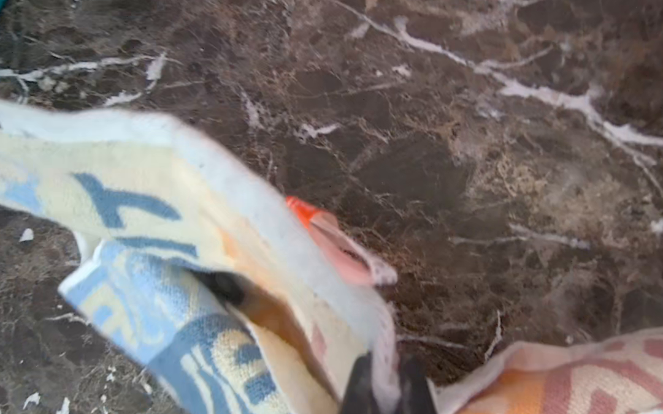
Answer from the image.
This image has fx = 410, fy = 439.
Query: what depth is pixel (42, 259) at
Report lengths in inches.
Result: 12.8 in
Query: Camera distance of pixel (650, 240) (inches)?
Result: 8.9 in
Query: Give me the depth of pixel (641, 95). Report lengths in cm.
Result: 22.8 cm
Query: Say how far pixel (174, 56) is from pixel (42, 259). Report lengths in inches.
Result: 6.4 in
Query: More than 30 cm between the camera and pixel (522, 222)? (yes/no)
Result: no
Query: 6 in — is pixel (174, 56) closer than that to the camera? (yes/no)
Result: no
